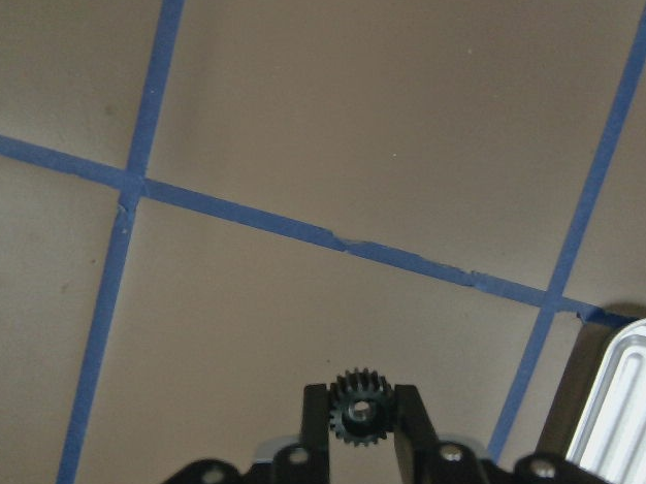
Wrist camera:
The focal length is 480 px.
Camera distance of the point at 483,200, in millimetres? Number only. 263
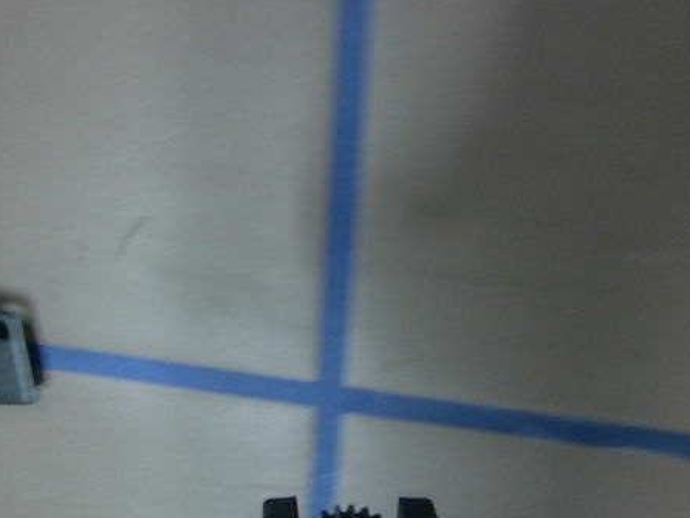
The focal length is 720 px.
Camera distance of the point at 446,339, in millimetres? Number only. 241
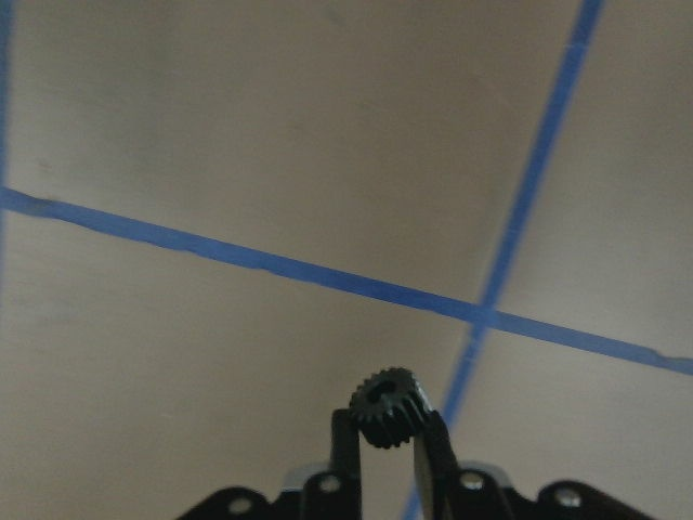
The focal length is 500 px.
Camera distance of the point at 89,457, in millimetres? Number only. 270
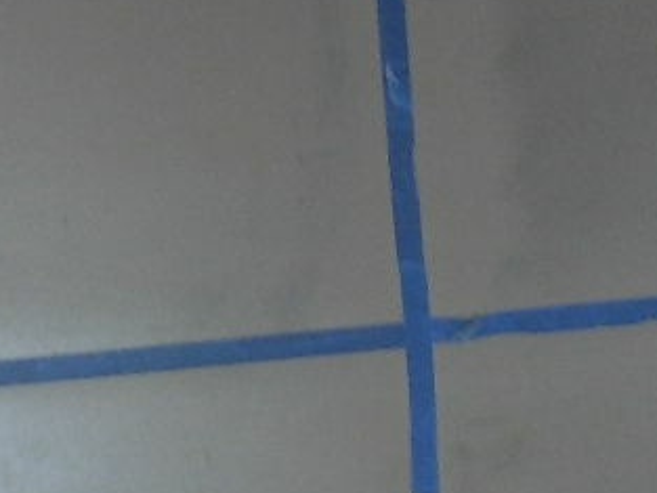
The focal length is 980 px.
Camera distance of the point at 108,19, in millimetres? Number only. 343
